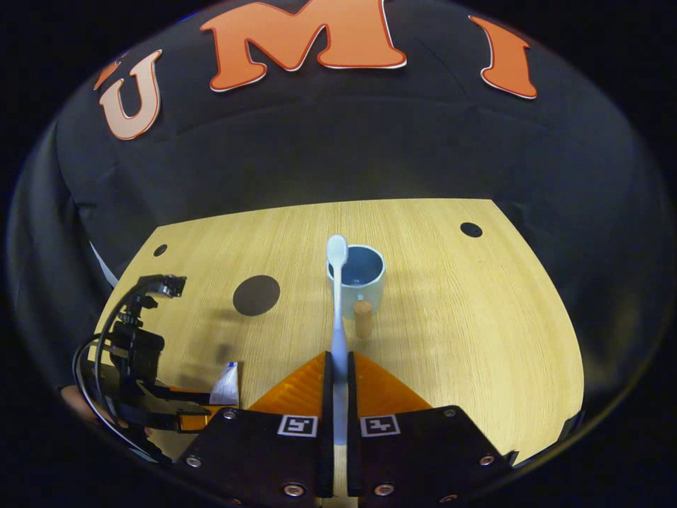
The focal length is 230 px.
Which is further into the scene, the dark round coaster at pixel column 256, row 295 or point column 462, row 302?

The dark round coaster at pixel column 256, row 295 is further away.

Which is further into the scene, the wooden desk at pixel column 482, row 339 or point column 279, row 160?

Point column 279, row 160 is further away.

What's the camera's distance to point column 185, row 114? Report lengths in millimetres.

Point column 185, row 114 sits about 301 mm away.

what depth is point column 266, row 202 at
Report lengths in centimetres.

54.8 cm or so.

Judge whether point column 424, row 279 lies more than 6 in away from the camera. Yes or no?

yes

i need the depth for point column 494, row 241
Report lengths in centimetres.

Close to 41.3 cm.

